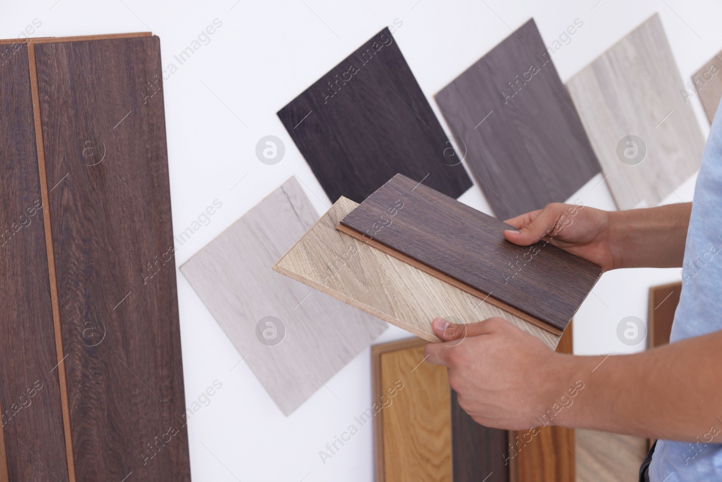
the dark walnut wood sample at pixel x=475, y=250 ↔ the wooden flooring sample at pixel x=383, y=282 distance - 11.2 centimeters
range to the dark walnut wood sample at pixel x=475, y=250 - 61.5 centimeters
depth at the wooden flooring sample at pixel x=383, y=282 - 55.8 centimeters
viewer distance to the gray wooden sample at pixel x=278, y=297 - 84.4 centimeters
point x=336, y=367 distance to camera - 88.7 centimeters
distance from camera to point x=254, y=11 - 78.9 centimeters
